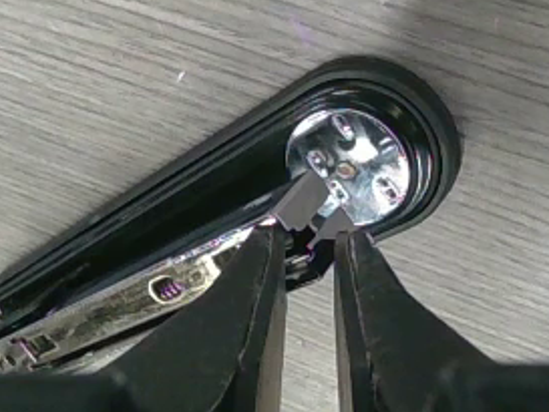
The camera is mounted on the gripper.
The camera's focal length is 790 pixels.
Which is closer: the surface at (x=149, y=179), the surface at (x=254, y=258)?
A) the surface at (x=254, y=258) B) the surface at (x=149, y=179)
A)

How far does the surface at (x=25, y=105) lie from the point of view of this shot?
A) 47.2 cm B) 21.6 cm
B)

What's the distance from my viewpoint to the surface at (x=21, y=37)?
A) 20.5 cm B) 38.2 cm
A)

